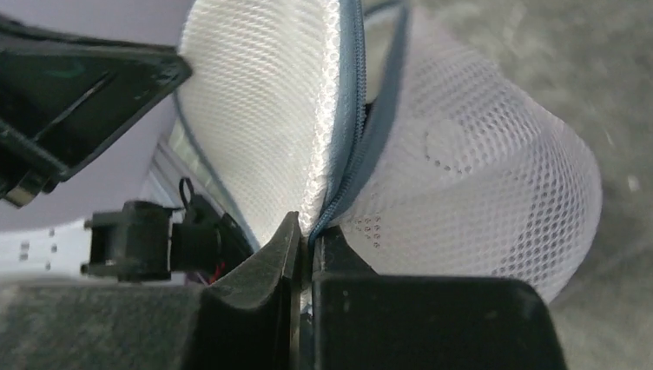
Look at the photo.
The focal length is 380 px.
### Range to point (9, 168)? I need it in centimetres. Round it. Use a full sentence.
Point (9, 168) has a depth from the camera of 17 centimetres.

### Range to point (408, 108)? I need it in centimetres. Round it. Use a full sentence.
Point (408, 108) has a depth from the camera of 14 centimetres.

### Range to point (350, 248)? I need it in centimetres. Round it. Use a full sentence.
Point (350, 248) has a depth from the camera of 10 centimetres.

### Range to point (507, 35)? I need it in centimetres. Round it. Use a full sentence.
Point (507, 35) has a depth from the camera of 28 centimetres.

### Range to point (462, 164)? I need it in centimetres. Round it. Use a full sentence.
Point (462, 164) has a depth from the camera of 14 centimetres.

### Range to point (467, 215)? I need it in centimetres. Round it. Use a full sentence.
Point (467, 215) has a depth from the camera of 15 centimetres.

